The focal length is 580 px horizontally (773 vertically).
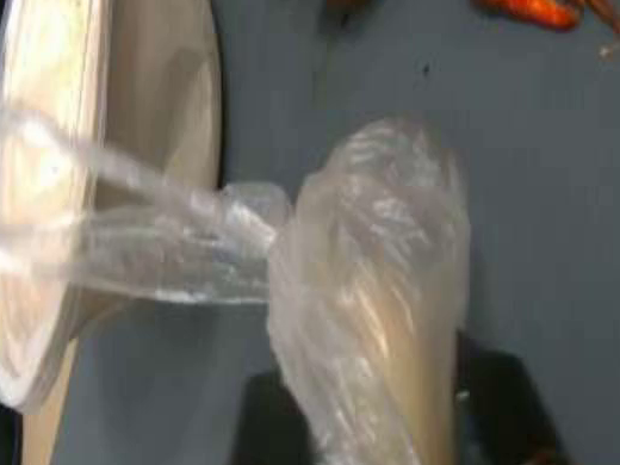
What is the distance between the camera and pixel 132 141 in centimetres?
22.1

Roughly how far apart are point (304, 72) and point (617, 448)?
0.148m

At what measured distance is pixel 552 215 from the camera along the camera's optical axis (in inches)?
5.27

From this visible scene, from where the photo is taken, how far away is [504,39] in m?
0.152

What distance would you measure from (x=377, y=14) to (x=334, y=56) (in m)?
0.021

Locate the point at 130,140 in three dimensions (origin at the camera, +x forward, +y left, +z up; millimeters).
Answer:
(219, 66, 25)

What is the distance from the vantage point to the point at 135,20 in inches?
8.81

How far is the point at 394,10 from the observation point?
188 millimetres

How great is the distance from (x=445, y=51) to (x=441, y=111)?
0.51 inches

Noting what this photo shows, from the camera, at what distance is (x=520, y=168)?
0.143 meters

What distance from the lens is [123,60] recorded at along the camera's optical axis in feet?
0.714

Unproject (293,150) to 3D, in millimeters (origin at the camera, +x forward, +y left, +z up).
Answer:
(221, 6, 22)

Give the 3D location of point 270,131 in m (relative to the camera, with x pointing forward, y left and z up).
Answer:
(0.236, 0.016, 0.029)

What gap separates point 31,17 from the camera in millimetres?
309

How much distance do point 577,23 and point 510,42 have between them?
0.057ft

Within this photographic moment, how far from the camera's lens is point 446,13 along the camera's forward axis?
0.170 metres
